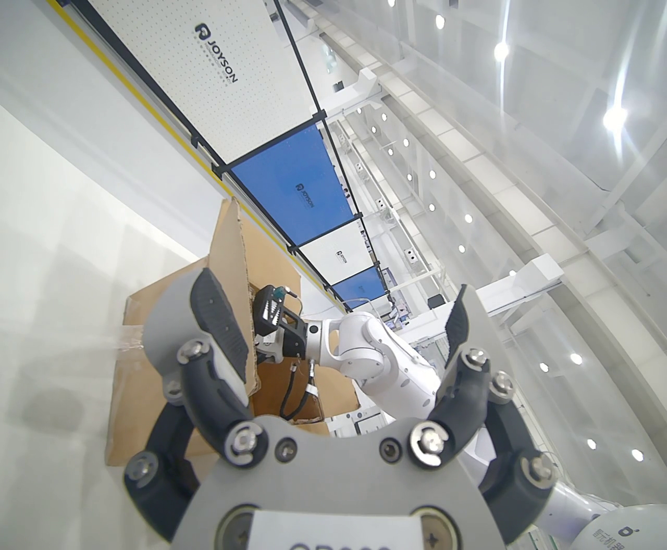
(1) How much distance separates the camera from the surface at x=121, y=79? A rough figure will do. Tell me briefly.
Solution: It's roughly 5 feet from the lens.
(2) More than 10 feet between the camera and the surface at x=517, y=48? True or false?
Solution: true
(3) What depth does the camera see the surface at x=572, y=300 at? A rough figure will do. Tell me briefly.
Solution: The camera is 20 feet from the surface at x=572, y=300.
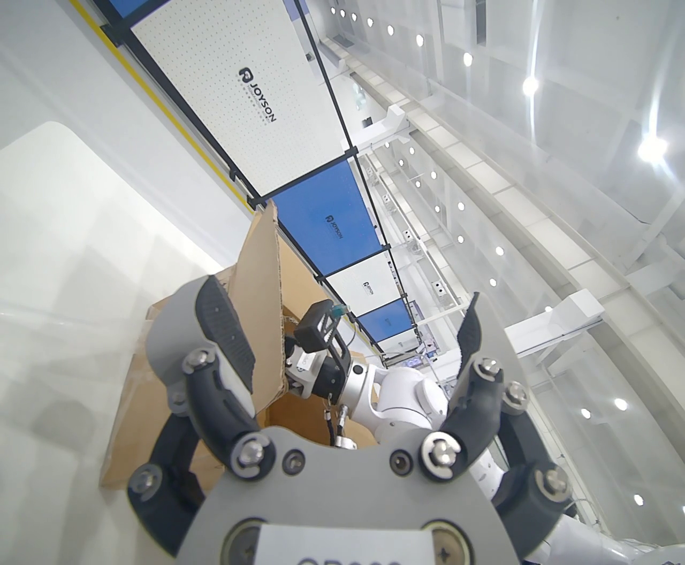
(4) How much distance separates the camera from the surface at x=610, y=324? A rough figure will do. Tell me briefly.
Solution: It's roughly 18 feet from the lens.
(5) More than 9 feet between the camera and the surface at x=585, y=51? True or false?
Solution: true
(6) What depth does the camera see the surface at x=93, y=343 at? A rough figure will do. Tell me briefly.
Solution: The camera is 1 foot from the surface at x=93, y=343.
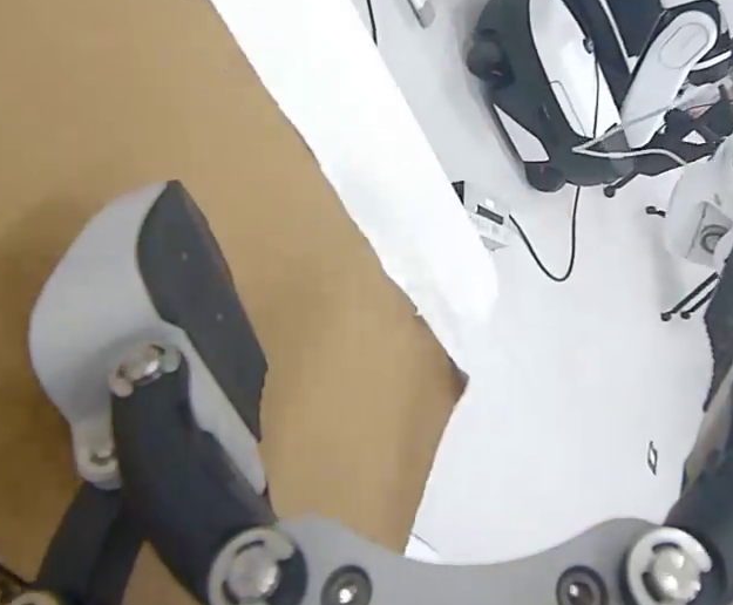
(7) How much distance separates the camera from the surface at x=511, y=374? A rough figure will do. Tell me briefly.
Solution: It's roughly 6 feet from the lens.
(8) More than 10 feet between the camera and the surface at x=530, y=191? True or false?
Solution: false
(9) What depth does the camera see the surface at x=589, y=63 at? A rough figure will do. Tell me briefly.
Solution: The camera is 5 feet from the surface at x=589, y=63.
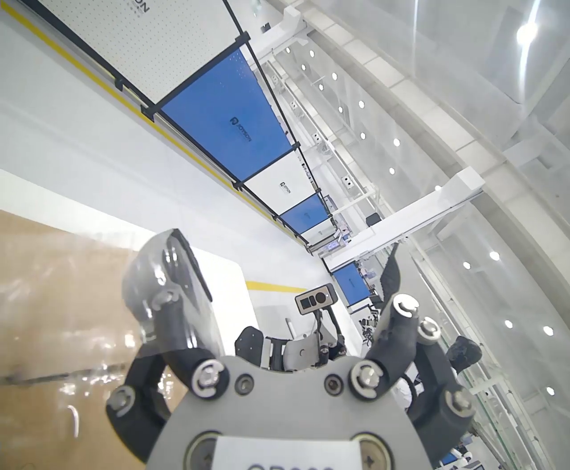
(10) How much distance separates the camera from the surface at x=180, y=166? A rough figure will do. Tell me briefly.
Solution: It's roughly 7 feet from the lens.
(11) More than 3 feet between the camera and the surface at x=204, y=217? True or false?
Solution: true
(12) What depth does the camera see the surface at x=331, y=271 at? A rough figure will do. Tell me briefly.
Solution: The camera is 25 feet from the surface at x=331, y=271.
